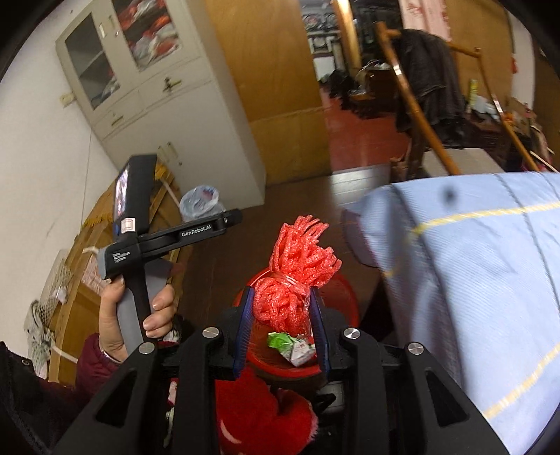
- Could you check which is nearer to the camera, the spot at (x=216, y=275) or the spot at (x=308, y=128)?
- Pretty sure it's the spot at (x=216, y=275).
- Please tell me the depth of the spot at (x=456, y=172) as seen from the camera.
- Around 37.8 centimeters.
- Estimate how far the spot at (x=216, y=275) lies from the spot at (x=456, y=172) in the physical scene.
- ~114.5 centimeters
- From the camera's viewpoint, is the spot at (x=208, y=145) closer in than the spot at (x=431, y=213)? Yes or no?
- no
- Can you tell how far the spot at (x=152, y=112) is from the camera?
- Roughly 83.8 centimeters.
